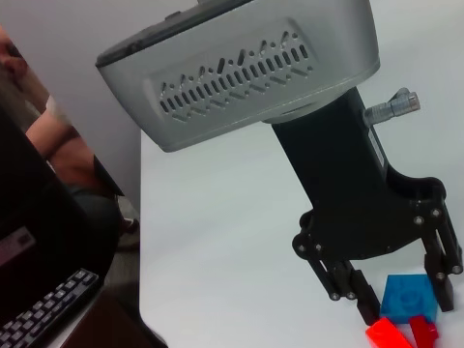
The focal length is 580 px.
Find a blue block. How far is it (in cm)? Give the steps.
Position in the image: (410, 298)
Edge pixels: (382, 300), (435, 298)
Size in pixels = sqrt((435 - 382)^2 + (300 - 298)^2) = 53 px
Physical size: about 3.2 cm
Distance = focal length * physical size / size in pixels = 580 * 3.2 / 53 = 35.0 cm
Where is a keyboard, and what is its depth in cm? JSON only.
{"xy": [33, 327], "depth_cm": 78.9}
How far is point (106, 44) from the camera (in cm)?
72.5
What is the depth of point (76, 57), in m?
0.726
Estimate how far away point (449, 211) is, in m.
0.416
